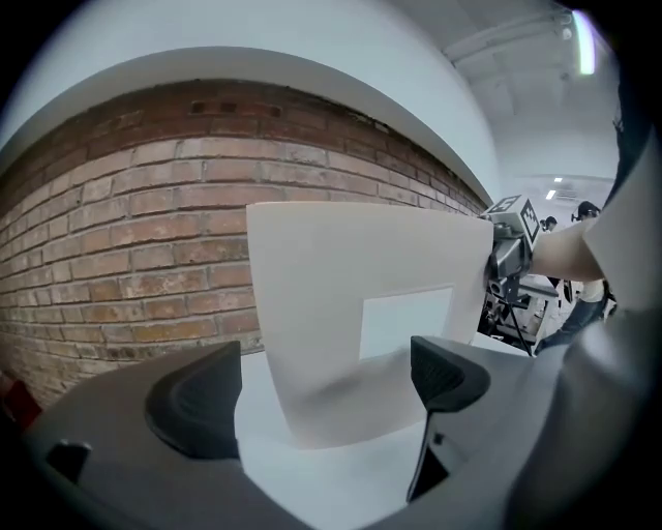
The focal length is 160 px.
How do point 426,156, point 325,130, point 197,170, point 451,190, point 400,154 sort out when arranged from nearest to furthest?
point 197,170, point 325,130, point 400,154, point 426,156, point 451,190

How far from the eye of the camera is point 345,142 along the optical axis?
0.388 meters

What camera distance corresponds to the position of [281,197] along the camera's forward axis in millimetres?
340

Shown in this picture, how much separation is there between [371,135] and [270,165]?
14.28 inches

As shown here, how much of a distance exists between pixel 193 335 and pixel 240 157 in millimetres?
425

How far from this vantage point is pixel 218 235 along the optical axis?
291mm

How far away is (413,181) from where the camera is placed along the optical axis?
54.4 centimetres

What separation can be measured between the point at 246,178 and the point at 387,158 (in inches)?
18.21

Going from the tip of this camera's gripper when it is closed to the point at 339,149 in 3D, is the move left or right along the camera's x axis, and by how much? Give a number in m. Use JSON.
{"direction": "right", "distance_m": 0.029}

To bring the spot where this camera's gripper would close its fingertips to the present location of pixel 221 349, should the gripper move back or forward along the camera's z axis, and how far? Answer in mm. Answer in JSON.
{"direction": "back", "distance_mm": 43}

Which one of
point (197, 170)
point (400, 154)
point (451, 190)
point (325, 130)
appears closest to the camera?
point (197, 170)

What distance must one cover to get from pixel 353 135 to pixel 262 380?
0.695 metres

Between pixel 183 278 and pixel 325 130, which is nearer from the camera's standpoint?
pixel 183 278

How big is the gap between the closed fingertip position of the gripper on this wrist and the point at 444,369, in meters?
0.074

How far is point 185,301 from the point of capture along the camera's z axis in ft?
0.892

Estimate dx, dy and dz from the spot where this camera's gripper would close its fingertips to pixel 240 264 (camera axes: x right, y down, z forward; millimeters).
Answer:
(-199, -55, 211)

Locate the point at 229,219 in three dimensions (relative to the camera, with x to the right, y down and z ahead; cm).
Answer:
(-20.9, -9.7, 29.6)

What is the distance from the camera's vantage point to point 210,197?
0.269 m

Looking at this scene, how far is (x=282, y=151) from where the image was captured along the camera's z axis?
12.56 inches

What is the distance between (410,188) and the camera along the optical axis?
0.541m

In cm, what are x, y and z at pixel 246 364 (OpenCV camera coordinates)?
(-19.4, 24.2, 31.7)

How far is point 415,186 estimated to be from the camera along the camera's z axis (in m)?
0.555

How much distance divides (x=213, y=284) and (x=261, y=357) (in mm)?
216

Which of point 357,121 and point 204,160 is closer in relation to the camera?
point 204,160

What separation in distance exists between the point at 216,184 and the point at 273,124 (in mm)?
202

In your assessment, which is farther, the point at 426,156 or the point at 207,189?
the point at 426,156

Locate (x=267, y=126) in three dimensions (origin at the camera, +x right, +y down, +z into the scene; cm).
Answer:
(-14.2, -33.2, 28.8)
